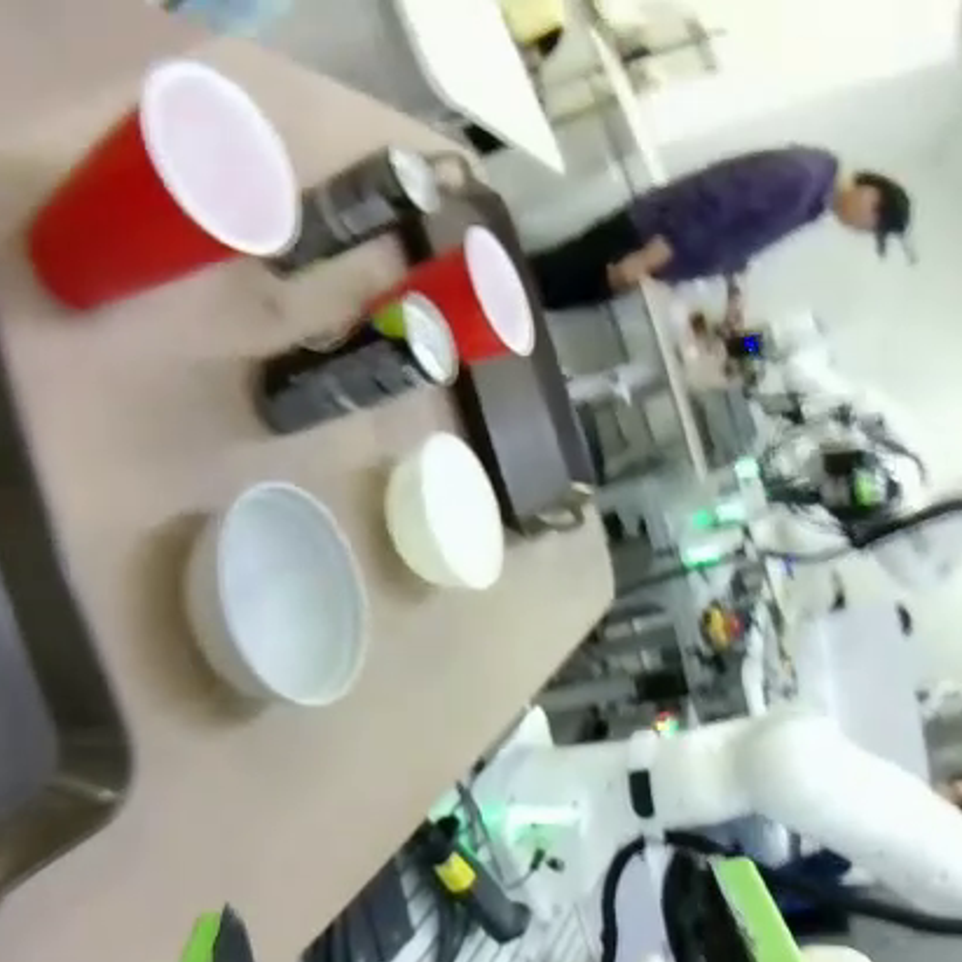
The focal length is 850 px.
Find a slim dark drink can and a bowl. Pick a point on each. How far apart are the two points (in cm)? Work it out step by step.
Slim dark drink can: pixel (401, 352), depth ≈ 44.9 cm
Bowl: pixel (275, 595), depth ≈ 45.8 cm
Gap across the image ≈ 14.9 cm
Depth gap = 45.8 - 44.9 = 0.9 cm
Distance = √(gap across the image² + depth gap²) = √(14.9² + 0.9²) = 14.9 cm
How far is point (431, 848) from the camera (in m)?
0.789
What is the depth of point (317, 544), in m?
0.459
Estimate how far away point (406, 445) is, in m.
0.660
